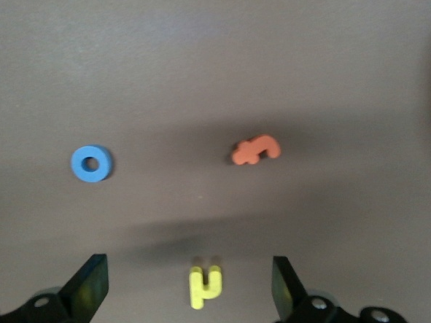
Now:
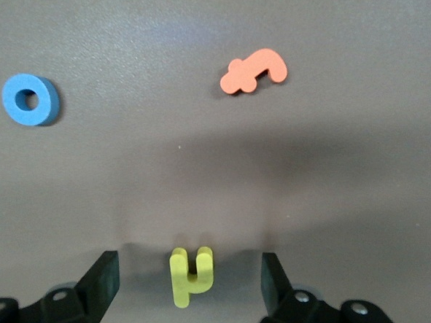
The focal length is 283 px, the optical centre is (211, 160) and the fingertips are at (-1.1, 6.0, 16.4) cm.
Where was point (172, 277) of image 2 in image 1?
[190, 287]
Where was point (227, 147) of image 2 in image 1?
[236, 198]
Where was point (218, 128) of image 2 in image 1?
[230, 186]
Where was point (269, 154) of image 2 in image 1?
[269, 203]
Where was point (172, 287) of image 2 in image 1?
[190, 295]
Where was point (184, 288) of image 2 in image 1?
[199, 295]
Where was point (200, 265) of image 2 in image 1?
[212, 279]
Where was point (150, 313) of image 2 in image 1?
[171, 314]
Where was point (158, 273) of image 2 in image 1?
[179, 284]
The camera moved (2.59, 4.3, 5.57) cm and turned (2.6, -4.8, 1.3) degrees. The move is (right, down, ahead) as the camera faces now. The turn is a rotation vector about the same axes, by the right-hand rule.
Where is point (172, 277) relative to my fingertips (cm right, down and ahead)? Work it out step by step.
Same point in image 1: (190, 287)
Lens distortion: small
Corrected for the turn = (190, 287) rotated by (-2.6, 4.8, -1.3) degrees = (217, 303)
Parallax in x = 217 − 172 = 45 px
Pixels from centre = 217 − 211 = 6 px
Depth = (focal length × move right − pixels from centre × move ahead) ÷ parallax = (283 × 2.59 − 6 × 5.57) ÷ 45 = (732.97 − 33.42) ÷ 45 = 699.55 ÷ 45 = 15.5 cm
Right of the camera = (x − centre x) × depth ÷ focal length = (172 − 211) × 15.5 ÷ 283 = -2.1 cm
Down from the camera = (y − centre y) × depth ÷ focal length = (277 − 160) × 15.5 ÷ 283 = 6.4 cm
Offset = (right, down, depth) − fingertips = (-2.1, 6.4, 15.5) − (-1.1, 6.0, 16.4) = (-1.0, 0.4, -0.9) cm
Between the fingers? yes
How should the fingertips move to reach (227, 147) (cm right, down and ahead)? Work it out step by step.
Same point in image 1: (236, 198)
Lens distortion: small
Corrected for the turn = (236, 198) rotated by (-2.6, 4.8, -1.3) degrees = (261, 211)
Parallax in y = 211 − 147 = 64 px
Pixels from centre = 211 − 160 = 51 px
Depth = (focal length × move down − pixels from centre × move ahead) ÷ parallax = (283 × 4.3 − 51 × 5.57) ÷ 64 = (1216.9 − 284.07) ÷ 64 = 932.83 ÷ 64 = 14.6 cm
Right of the camera = (x − centre x) × depth ÷ focal length = (227 − 211) × 14.6 ÷ 283 = 0.8 cm
Down from the camera = (y − centre y) × depth ÷ focal length = (147 − 160) × 14.6 ÷ 283 = -0.7 cm
Offset = (right, down, depth) − fingertips = (0.8, -0.7, 14.6) − (-1.1, 6.0, 16.4) = (1.9, -6.7, -1.8) cm
Between the fingers? no
